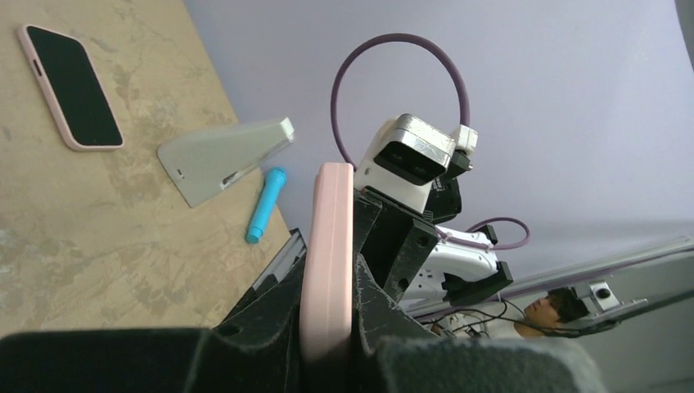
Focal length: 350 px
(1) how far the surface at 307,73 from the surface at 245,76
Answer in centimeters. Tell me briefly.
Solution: Straight-line distance, the surface at 307,73 to the surface at 245,76: 14.6 cm.
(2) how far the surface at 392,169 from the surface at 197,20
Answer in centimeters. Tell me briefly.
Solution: Straight-line distance, the surface at 392,169 to the surface at 197,20: 74.8 cm.
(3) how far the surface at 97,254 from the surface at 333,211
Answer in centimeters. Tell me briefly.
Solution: Straight-line distance, the surface at 97,254 to the surface at 333,211: 41.6 cm.
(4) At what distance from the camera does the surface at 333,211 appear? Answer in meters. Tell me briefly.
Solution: The surface at 333,211 appears at a camera distance of 0.102 m.
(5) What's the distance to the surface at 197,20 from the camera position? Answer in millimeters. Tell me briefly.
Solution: From the viewpoint of this photo, the surface at 197,20 is 775 mm away.
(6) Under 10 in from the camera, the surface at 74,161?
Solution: No.
